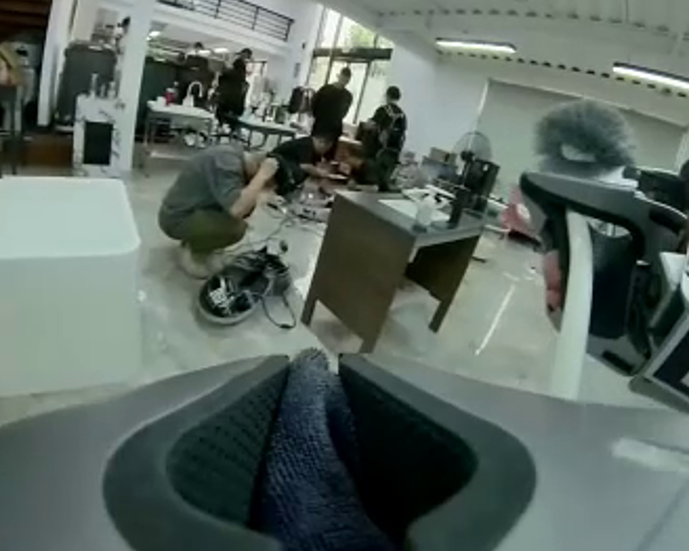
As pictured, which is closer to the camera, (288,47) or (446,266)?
(446,266)

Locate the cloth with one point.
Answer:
(328, 547)

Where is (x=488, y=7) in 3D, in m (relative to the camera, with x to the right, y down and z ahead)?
(1.808, -3.032, 2.743)

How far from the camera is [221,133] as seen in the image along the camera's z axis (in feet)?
11.804

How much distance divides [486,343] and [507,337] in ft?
0.820

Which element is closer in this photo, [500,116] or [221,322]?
[221,322]

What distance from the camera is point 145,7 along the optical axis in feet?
6.446

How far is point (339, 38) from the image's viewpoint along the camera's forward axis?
429.2 centimetres

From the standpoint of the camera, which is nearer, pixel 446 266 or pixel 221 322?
pixel 221 322

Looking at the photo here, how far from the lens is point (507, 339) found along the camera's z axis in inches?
83.49

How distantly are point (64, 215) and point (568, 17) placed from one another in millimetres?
4538

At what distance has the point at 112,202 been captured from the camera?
1.059 meters

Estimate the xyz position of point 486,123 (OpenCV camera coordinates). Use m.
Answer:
(2.303, -2.305, 4.432)

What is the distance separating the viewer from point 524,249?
13.260 feet

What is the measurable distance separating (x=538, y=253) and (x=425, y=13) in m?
3.658

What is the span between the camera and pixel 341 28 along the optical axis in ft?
13.899

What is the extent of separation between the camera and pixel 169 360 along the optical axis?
48.53 inches

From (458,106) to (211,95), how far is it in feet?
12.452
